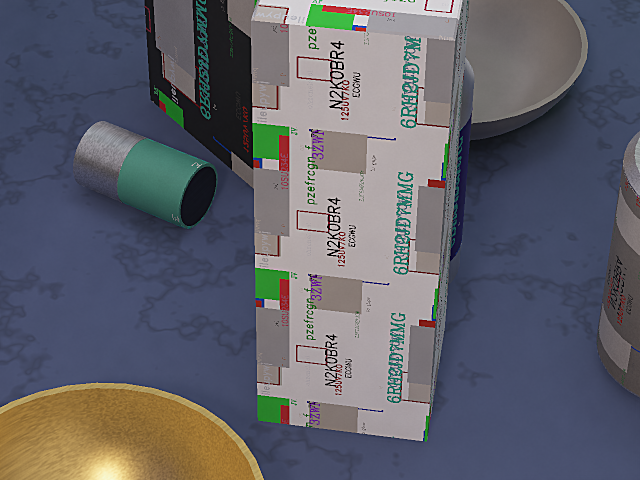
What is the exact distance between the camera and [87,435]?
0.76 metres

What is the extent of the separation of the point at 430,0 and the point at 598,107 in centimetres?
31.1

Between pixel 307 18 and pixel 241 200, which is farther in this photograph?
pixel 241 200

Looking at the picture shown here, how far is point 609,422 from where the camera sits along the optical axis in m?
0.80

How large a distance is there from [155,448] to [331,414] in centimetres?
7.9

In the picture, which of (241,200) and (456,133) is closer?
(456,133)

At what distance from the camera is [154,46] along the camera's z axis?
93.3 centimetres

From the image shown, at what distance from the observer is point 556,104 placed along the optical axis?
96.4cm

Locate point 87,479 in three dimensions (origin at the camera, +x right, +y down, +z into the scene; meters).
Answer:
(-0.093, 0.096, 0.757)

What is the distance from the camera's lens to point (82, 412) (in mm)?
754

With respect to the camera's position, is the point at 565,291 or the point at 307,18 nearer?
the point at 307,18

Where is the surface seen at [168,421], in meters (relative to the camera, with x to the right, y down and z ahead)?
(-0.060, 0.072, 0.750)

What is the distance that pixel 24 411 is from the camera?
74.5 centimetres

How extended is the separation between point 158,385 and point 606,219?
0.23 m

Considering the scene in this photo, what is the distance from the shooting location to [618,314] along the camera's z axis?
791mm

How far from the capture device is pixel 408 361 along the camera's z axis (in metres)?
0.76

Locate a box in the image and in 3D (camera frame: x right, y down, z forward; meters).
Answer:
[354,207], at (0.013, -0.012, 0.709)

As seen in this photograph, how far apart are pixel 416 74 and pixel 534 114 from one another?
25.3 cm
